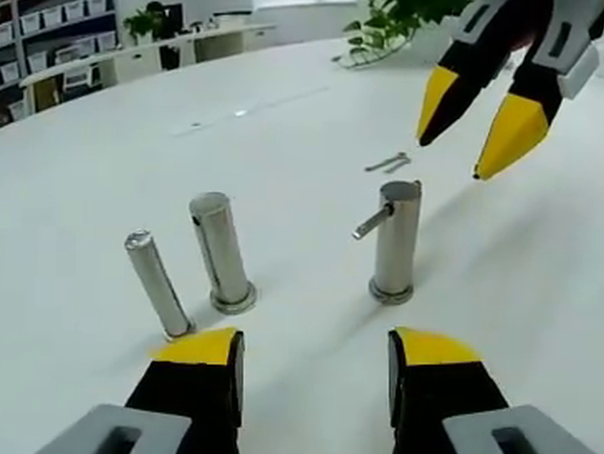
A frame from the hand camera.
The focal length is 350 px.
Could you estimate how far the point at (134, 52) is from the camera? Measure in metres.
2.393 m
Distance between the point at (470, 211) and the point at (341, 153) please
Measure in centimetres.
15.0 cm
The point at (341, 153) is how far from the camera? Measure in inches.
13.7 in
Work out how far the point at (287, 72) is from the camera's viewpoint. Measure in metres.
0.741 m
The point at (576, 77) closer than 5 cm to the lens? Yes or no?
no
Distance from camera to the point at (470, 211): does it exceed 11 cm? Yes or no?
yes
